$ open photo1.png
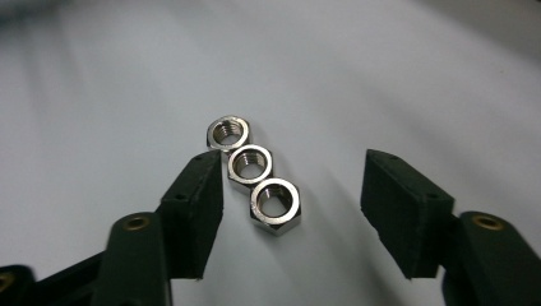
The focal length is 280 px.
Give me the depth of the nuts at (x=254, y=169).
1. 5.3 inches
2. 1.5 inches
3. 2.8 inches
1
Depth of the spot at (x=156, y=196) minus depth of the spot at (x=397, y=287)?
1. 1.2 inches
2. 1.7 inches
1
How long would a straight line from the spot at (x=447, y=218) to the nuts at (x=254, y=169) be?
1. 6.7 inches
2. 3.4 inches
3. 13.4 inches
2
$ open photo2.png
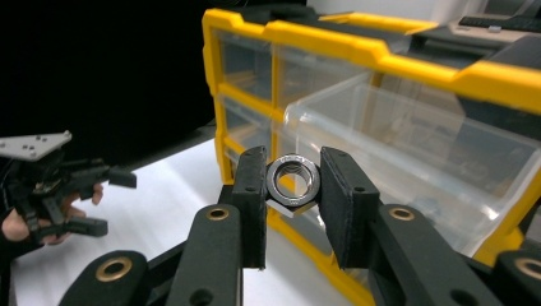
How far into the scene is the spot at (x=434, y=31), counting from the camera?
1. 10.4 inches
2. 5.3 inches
1
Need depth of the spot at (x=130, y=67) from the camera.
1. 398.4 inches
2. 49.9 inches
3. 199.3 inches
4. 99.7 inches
2
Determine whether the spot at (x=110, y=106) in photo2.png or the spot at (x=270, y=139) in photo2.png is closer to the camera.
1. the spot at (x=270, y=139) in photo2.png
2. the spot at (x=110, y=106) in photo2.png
1
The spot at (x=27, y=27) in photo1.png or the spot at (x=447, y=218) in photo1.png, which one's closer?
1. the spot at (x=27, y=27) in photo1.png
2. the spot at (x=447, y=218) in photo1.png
2
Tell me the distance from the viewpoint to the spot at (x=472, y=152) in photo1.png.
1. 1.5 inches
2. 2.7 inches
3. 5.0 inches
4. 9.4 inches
3
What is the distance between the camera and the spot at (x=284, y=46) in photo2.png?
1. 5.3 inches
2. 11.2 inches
2
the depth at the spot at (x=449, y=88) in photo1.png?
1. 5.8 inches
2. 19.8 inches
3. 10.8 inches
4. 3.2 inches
1
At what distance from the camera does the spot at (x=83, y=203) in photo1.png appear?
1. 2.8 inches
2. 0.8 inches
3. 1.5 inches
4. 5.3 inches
4
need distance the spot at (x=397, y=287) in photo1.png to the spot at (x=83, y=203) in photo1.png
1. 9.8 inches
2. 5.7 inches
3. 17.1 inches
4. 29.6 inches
2
